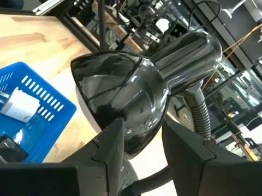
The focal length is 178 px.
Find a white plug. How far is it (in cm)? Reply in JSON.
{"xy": [20, 106], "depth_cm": 25.5}
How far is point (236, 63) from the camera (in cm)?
414.0
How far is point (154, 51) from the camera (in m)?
0.216
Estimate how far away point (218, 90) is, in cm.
453.9
